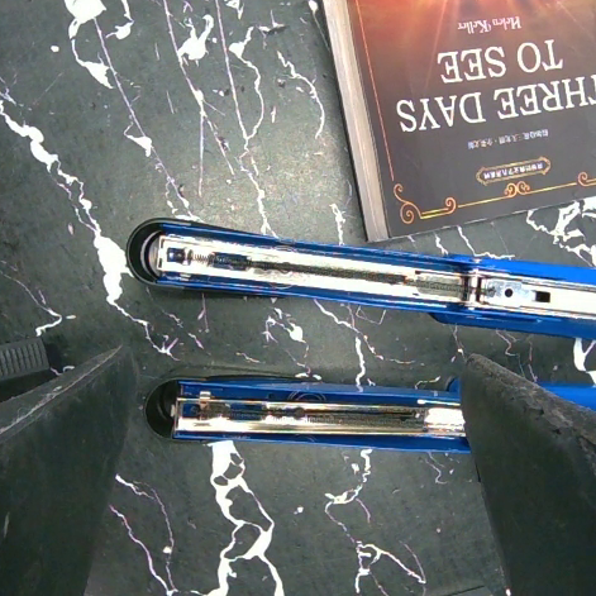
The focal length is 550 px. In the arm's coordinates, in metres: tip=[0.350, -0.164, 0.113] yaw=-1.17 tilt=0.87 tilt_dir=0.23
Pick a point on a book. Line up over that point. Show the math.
Book: at (481, 71)
Going straight down, the gripper lands at: (253, 331)
Gap right in the picture ≈ 0.100 m
Gap up in the picture ≈ 0.117 m
Picture right, in the arm's axes = (cos(yaw), sin(yaw)) = (cos(-1.17), sin(-1.17)) = (0.390, -0.921)
Picture up, in the arm's axes = (-sin(yaw), cos(yaw)) = (0.921, 0.390)
Move = gap right * picture right + gap up * picture up = 0.100 * (0.390, -0.921) + 0.117 * (0.921, 0.390) = (0.147, -0.046) m
Goal = tip + move = (0.350, -0.164) + (0.147, -0.046) = (0.497, -0.210) m
Length of the move = sqrt(0.147^2 + (-0.046)^2) = 0.154 m
Already lined up (within 0.02 m)? 0.154 >= 0.02, so no
